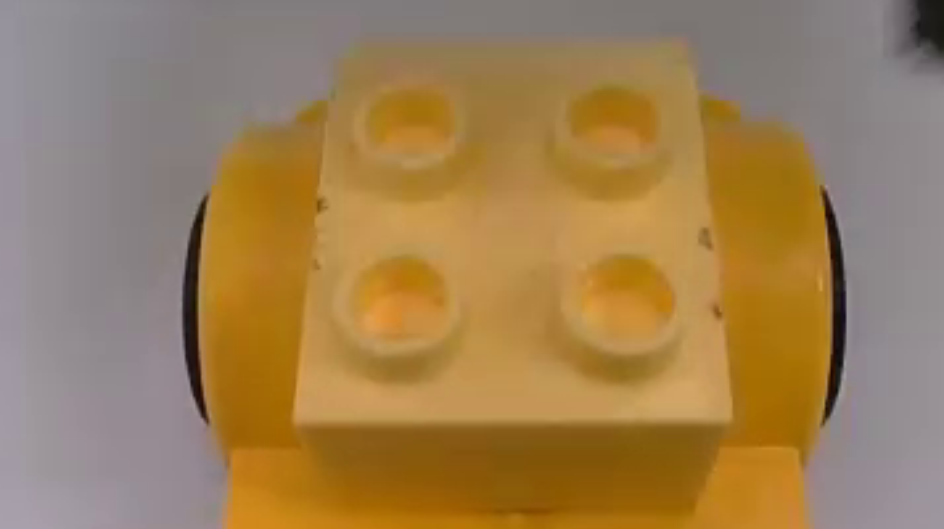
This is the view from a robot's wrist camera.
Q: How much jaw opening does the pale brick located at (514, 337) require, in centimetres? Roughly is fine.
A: 3 centimetres
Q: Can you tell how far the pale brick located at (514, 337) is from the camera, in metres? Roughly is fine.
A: 0.08 metres
